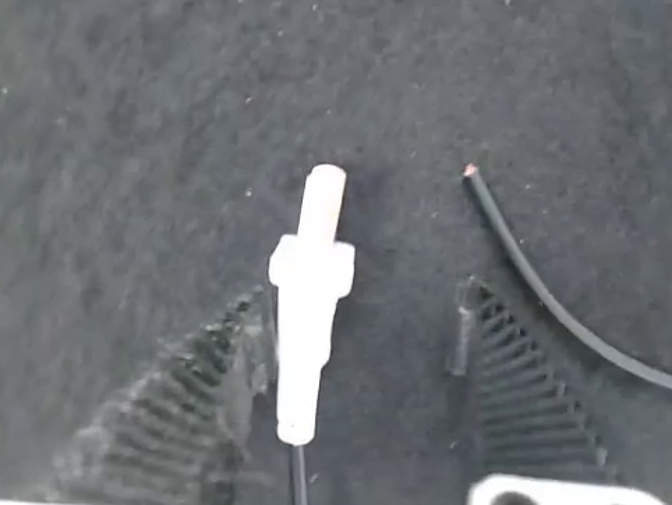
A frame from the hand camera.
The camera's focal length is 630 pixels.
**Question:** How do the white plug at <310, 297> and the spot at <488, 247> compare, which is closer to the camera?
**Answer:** the white plug at <310, 297>

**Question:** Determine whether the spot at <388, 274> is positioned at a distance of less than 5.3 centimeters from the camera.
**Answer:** no

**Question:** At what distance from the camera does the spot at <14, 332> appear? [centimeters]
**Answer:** 12.4 centimeters

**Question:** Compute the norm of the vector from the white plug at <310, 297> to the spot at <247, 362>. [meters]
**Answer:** 0.016 meters

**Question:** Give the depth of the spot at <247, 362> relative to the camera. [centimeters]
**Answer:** 11.3 centimeters

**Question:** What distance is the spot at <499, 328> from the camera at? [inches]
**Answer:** 4.5 inches

